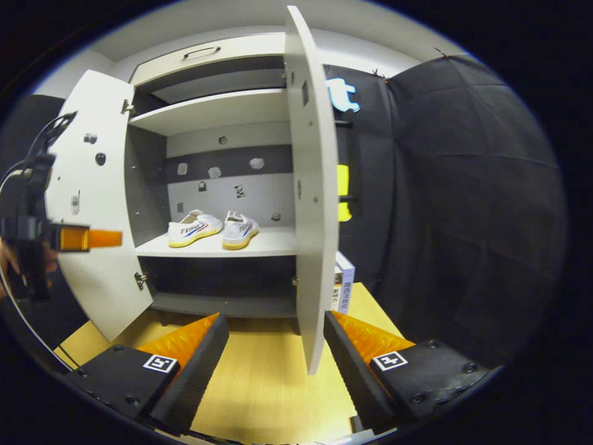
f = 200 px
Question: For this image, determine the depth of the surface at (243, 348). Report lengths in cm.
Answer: 45.3 centimetres

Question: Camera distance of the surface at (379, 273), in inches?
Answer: 44.8 inches

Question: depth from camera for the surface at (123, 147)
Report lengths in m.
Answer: 0.341 metres

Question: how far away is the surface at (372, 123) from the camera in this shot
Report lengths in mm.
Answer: 912 millimetres

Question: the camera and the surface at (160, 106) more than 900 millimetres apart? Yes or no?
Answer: no

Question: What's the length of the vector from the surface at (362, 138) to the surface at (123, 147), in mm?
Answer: 1048 millimetres

